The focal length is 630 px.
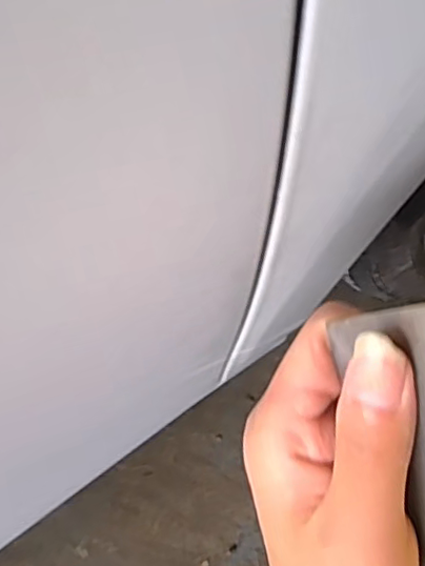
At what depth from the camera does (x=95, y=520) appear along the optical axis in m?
0.692

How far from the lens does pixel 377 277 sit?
498 millimetres

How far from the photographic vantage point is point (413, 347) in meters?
0.152

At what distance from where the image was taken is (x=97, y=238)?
0.541 metres

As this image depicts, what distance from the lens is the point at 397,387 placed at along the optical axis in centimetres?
15.3

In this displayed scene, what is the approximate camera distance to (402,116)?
17.9 centimetres

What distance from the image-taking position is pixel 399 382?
0.500 feet

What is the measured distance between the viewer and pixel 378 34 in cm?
14.7

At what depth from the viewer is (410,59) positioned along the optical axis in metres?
0.161
